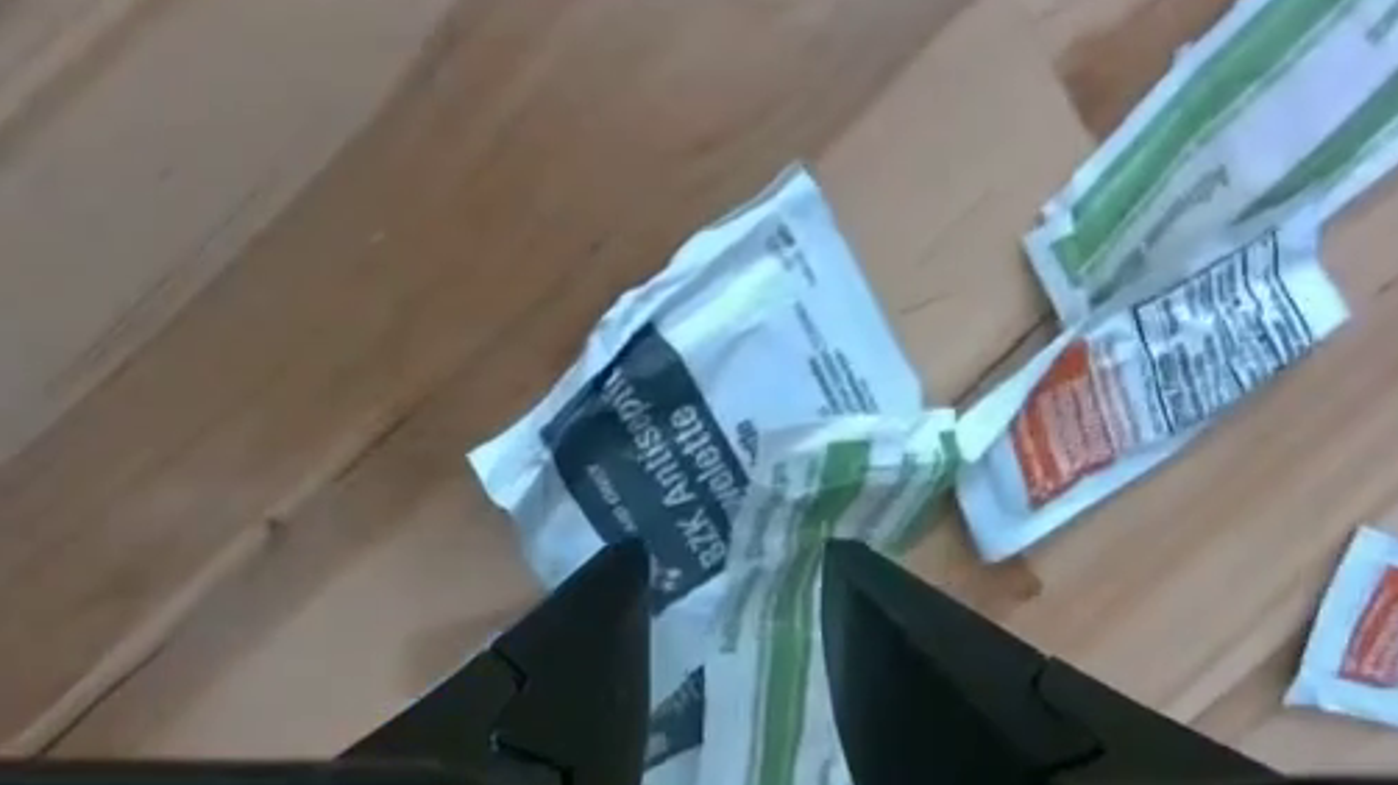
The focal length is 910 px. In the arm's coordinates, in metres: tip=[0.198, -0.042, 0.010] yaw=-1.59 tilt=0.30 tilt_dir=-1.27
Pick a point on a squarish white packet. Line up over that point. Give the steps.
Squarish white packet: pixel (700, 421)
Where the gripper would land: (722, 574)
Offset right in the picture ≈ -0.002 m
Offset up in the picture ≈ 0.019 m
Picture right, in the arm's axes = (cos(yaw), sin(yaw)) = (cos(-1.59), sin(-1.59)) = (-0.019, -1.000)
Picture up, in the arm's axes = (-sin(yaw), cos(yaw)) = (1.000, -0.019)
Move = offset right × picture right + offset up × picture up = -0.002 × (-0.019, -1.000) + 0.019 × (1.000, -0.019) = (0.019, 0.002) m
Goal = tip + move = (0.198, -0.042) + (0.019, 0.002) = (0.217, -0.040) m
Length of the move = √(0.019² + 0.002²) = 0.019 m
Lined up already (within 0.02 m)? 0.019 < 0.02, so yes
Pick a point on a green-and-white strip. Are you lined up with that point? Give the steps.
Green-and-white strip: pixel (770, 613)
Where the gripper would land: (722, 574)
Offset right in the picture ≈ 0.007 m
Offset up in the picture ≈ -0.007 m
Picture right, in the arm's axes = (cos(yaw), sin(yaw)) = (cos(-1.59), sin(-1.59)) = (-0.019, -1.000)
Picture up, in the arm's axes = (-sin(yaw), cos(yaw)) = (1.000, -0.019)
Move = offset right × picture right + offset up × picture up = 0.007 × (-0.019, -1.000) + (-0.007) × (1.000, -0.019) = (-0.007, -0.007) m
Goal = tip + move = (0.198, -0.042) + (-0.007, -0.007) = (0.191, -0.049) m
Length of the move = √((-0.007)² + (-0.007)²) = 0.010 m
Lined up (within 0.02 m)? 0.010 < 0.02, so yes
